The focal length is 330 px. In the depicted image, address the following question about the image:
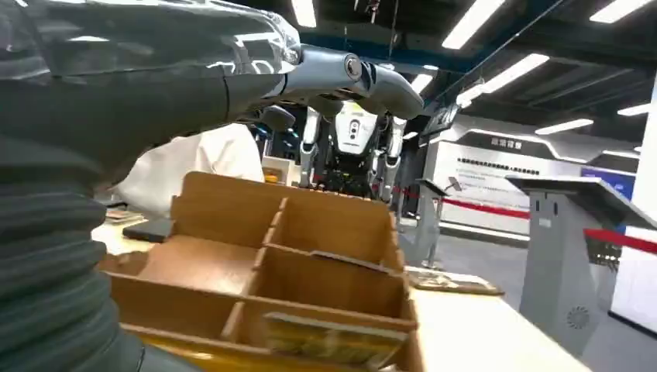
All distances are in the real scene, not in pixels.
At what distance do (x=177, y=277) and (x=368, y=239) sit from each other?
16.4cm

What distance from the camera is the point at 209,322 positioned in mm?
188

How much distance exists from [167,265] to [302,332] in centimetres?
18.3

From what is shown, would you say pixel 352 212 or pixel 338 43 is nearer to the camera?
pixel 352 212

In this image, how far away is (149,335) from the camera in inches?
6.15

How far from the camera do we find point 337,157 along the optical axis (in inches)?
87.08

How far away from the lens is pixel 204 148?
3.178ft

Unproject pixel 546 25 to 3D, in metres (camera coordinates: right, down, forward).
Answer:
(2.025, -1.546, 3.116)

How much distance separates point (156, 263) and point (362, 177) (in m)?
2.05

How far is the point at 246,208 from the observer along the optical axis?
1.002 feet

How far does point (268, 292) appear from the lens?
0.774 ft

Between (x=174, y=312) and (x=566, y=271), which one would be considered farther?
(x=566, y=271)

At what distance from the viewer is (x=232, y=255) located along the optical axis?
29.2 centimetres

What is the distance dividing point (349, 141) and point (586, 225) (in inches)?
51.51

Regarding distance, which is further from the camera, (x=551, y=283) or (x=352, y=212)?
(x=551, y=283)

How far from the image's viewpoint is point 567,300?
3.879ft

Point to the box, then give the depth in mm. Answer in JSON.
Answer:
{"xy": [233, 256], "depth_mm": 290}

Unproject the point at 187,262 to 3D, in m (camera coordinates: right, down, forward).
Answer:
(-0.121, 0.062, 0.273)
